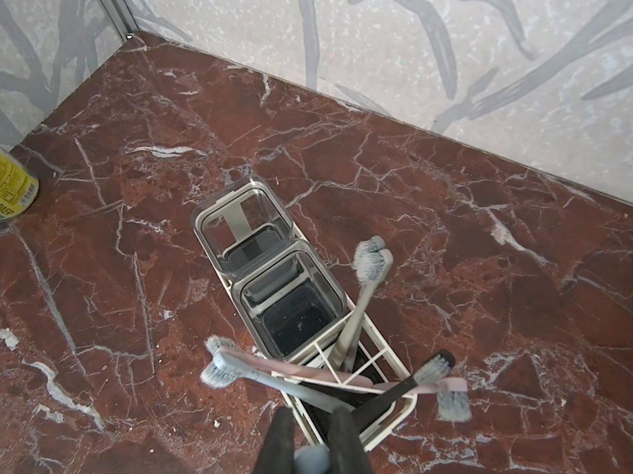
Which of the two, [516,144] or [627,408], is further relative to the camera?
[516,144]

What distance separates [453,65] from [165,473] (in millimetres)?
511

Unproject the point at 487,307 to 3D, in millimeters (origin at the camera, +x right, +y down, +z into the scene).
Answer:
(182, 70, 368)

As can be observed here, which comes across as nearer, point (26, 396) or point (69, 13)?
point (26, 396)

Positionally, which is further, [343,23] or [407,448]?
[343,23]

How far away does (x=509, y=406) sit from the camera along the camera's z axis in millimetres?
329

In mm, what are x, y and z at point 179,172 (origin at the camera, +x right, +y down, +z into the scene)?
(-191, -84, 464)

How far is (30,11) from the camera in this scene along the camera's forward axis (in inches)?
19.66

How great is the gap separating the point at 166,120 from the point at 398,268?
0.394 meters

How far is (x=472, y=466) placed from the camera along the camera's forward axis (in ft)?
1.021

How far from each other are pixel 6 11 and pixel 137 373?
529 millimetres

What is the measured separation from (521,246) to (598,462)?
196mm

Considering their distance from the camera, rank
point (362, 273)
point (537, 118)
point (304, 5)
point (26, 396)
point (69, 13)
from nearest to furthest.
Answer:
point (362, 273) → point (26, 396) → point (537, 118) → point (304, 5) → point (69, 13)

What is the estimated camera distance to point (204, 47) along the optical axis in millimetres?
585

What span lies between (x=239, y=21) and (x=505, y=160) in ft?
1.402

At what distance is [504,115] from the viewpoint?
1.391 feet

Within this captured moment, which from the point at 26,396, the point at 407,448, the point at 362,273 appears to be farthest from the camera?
the point at 26,396

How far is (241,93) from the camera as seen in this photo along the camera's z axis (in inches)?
20.48

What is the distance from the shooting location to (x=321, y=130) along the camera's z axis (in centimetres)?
48.0

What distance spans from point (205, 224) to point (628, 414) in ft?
1.402

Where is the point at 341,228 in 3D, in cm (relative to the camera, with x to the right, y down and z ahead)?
(3.0, -1.0, 41.5)

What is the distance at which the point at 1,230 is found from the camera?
1.440ft

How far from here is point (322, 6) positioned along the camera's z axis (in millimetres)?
426
